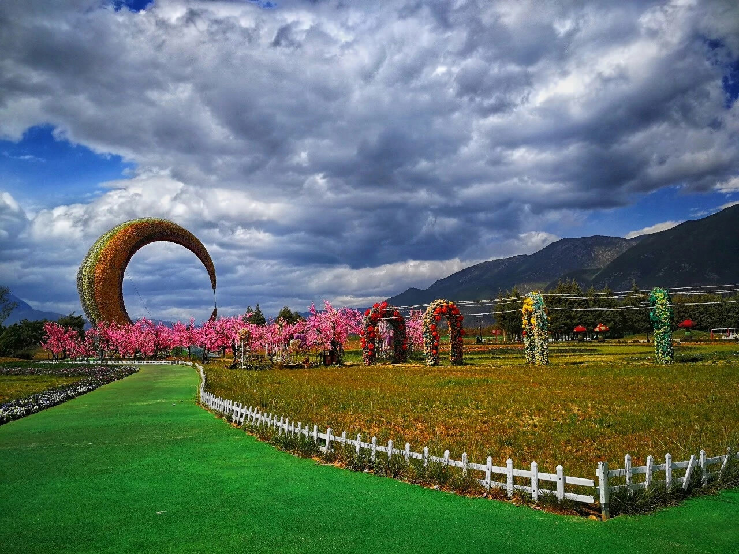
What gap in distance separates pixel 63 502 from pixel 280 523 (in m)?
3.65

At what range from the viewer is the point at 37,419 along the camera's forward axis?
15.5 m

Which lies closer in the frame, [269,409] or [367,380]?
[269,409]

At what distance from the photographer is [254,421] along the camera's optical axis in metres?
13.1

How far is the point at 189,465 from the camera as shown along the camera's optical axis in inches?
371

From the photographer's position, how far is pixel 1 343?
58.7 m

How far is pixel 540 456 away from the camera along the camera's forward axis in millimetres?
9367

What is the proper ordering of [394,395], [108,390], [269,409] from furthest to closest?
[108,390], [394,395], [269,409]

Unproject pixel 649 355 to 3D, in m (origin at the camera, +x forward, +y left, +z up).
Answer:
(37.28, -22.20, -6.25)

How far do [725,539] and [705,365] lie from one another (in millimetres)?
25747

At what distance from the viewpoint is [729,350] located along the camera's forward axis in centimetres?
3912

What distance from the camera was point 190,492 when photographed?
7734mm

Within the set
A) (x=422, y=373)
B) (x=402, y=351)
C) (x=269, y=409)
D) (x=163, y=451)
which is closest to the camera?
(x=163, y=451)

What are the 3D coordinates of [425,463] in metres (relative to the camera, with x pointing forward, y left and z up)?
(8.20, -0.97, -3.26)

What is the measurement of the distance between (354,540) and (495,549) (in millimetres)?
1707

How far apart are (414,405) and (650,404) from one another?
765 cm

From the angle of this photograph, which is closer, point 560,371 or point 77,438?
point 77,438

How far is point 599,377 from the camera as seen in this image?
2298 cm

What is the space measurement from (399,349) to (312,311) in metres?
11.6

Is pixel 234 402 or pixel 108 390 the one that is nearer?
pixel 234 402

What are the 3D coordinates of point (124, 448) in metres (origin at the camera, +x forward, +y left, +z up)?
(10.89, 5.67, -3.97)

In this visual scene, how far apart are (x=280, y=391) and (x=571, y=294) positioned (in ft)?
211

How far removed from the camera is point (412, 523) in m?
6.44
